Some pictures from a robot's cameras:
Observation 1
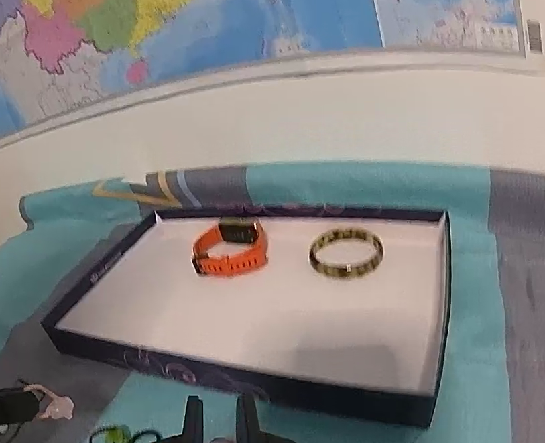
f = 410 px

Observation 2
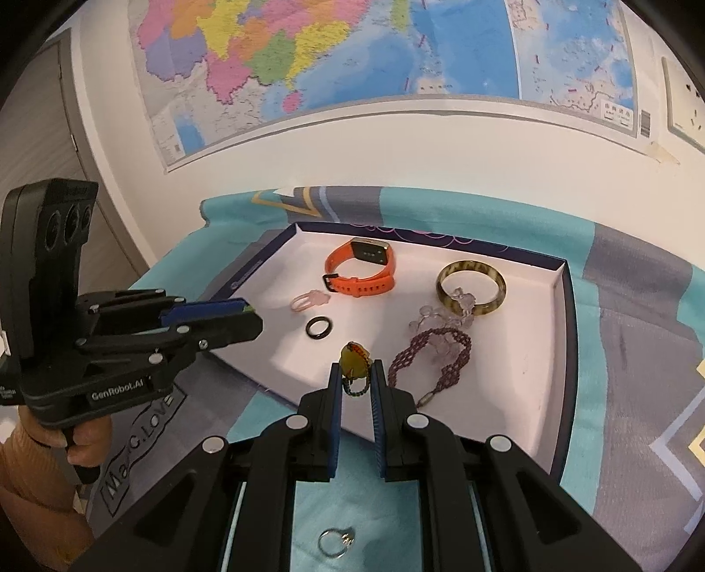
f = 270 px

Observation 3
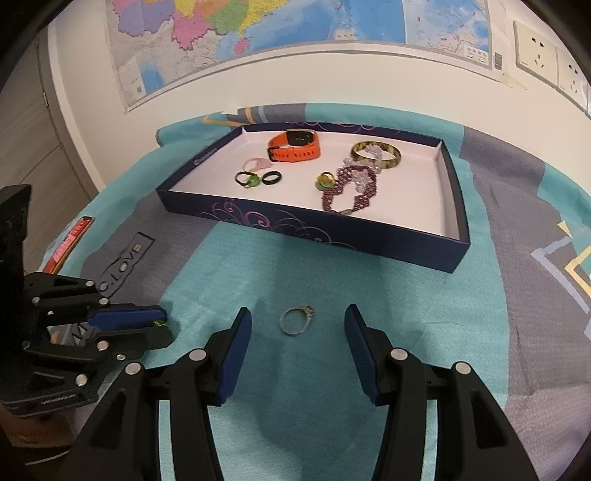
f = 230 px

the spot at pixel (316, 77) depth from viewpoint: 28.2 cm.
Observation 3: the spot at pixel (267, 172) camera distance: 23.9 cm.
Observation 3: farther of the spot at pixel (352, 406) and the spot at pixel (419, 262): The spot at pixel (419, 262).
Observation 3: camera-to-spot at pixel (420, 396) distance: 5.3 cm.
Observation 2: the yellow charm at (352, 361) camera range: 12.4 cm.
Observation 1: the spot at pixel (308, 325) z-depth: 27.8 cm.
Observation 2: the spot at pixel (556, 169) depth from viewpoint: 19.1 cm.
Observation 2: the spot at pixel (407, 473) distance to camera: 6.6 cm.
